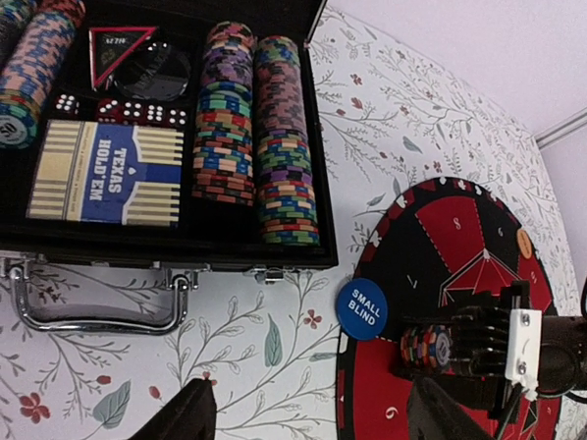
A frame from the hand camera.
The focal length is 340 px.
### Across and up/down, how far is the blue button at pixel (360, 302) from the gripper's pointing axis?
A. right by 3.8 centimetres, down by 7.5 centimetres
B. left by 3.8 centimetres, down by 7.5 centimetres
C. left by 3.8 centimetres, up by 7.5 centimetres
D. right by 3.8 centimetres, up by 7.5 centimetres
A

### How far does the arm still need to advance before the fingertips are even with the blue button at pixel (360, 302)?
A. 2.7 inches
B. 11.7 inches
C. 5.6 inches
C

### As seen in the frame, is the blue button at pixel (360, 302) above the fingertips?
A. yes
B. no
A

